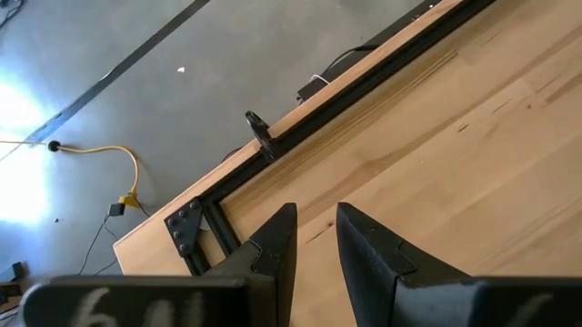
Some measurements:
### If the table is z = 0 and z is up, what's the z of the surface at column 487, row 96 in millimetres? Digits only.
0

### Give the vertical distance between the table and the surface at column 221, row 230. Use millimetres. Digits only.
17

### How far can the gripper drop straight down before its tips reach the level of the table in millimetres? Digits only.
272

